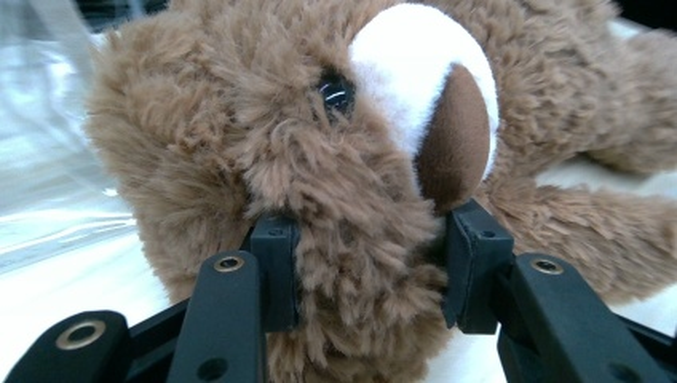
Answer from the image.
Q: How far are pixel (650,310) and pixel (380,166) from each other? [cm] Just the number.
A: 17.7
Q: How far are pixel (26,91) and pixel (660,300) from each other? [cm] Just the number.
A: 40.0
Q: How far are pixel (31,80) and pixel (47,265) from each other? [cm] Just the number.
A: 17.1
Q: How far off is pixel (31,80) from whoever took this picture? [cm] Just the number.
A: 24.7
Q: More than 8.1 cm between the camera and pixel (650,310)? Return a boolean.
A: true
